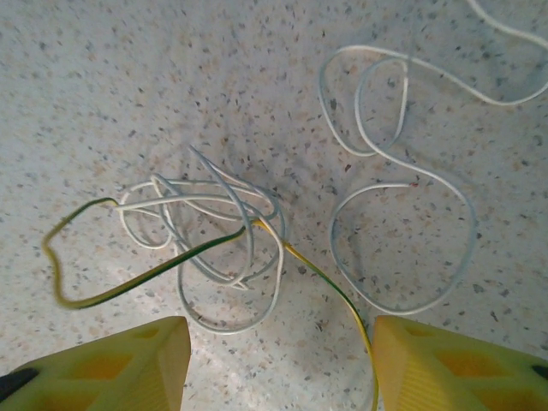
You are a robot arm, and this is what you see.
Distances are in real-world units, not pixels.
pixel x=94, y=134–pixel x=31, y=296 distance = 8 centimeters
pixel x=38, y=149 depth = 17 centimeters
pixel x=31, y=184 depth value = 17 centimeters
